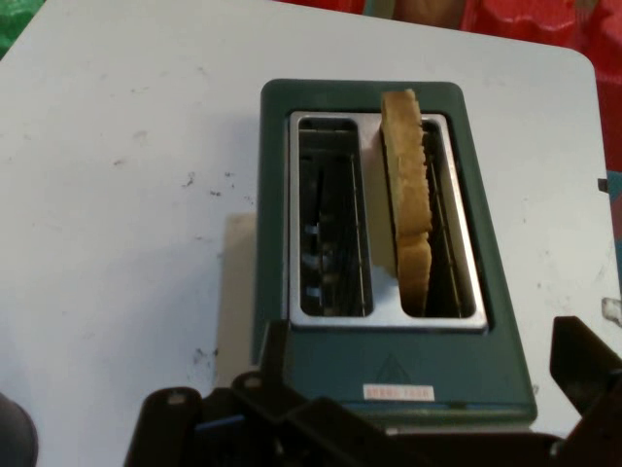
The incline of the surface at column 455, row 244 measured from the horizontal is 76 degrees.
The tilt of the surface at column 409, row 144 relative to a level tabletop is 12 degrees.
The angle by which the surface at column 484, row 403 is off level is 18 degrees.
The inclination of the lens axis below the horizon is 55 degrees.
